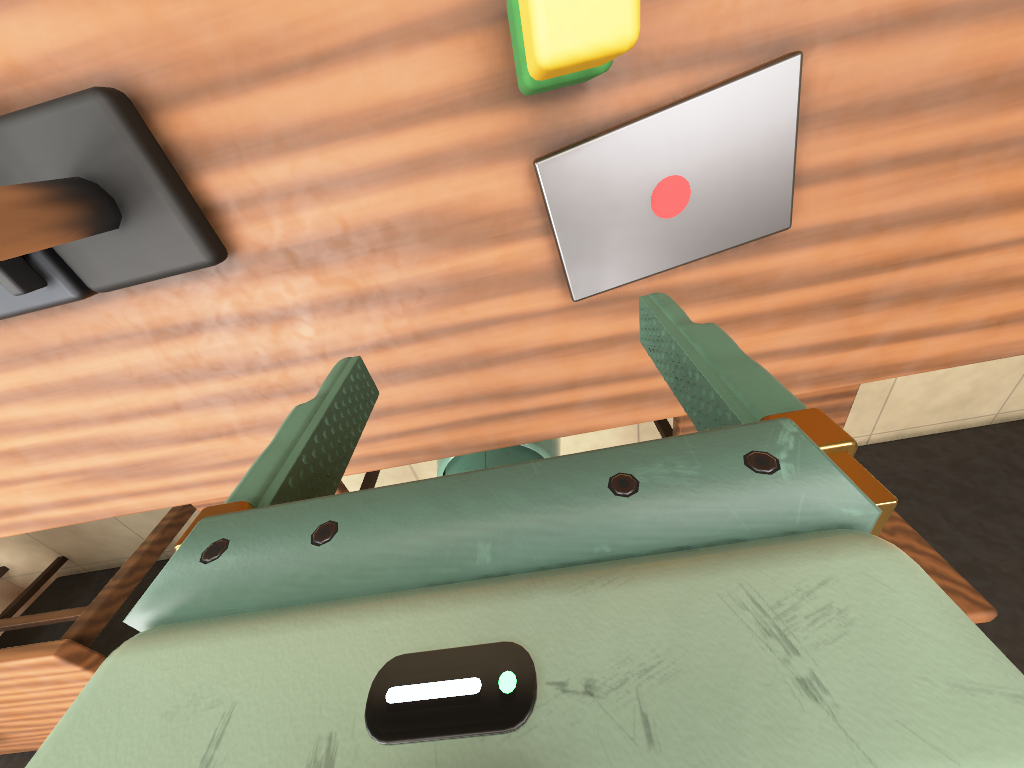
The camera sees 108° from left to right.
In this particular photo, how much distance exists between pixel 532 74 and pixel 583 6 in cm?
5.7

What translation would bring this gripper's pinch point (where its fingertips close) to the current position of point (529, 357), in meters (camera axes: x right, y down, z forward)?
(0.026, -0.018, 0.306)

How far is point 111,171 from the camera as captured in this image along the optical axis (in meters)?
0.310

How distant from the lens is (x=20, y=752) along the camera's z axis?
1.388 meters

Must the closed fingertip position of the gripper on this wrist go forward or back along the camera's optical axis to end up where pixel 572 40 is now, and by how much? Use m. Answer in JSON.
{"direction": "forward", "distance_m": 0.035}

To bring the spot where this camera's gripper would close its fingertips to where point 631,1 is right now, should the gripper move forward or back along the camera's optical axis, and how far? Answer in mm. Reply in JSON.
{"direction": "forward", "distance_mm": 28}

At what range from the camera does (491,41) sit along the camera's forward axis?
29.3cm

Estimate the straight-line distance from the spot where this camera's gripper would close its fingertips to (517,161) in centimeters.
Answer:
26.5

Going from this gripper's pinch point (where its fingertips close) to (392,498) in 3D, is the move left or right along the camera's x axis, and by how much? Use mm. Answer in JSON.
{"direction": "left", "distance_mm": 16}

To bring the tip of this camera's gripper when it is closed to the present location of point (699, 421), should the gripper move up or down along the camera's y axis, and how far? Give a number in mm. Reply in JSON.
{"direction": "down", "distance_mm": 25}

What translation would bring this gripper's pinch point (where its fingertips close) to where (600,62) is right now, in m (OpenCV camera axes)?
(0.056, -0.171, 0.064)

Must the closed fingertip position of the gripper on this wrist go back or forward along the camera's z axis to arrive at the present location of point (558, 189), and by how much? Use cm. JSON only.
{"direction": "forward", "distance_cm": 18.5}

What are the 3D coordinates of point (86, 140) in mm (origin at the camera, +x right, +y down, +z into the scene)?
(-337, -193, 297)

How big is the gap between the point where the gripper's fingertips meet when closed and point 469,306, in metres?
0.279

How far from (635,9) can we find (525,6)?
0.056 metres

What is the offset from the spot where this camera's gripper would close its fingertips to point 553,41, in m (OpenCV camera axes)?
(0.026, -0.156, 0.035)

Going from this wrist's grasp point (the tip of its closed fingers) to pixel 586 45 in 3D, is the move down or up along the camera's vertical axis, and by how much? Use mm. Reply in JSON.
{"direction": "up", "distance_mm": 156}

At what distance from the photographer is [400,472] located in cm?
169.0

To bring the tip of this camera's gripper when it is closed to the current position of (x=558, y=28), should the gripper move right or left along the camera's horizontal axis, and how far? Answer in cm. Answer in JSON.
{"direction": "right", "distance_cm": 2.8}

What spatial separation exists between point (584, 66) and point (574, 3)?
0.129 ft
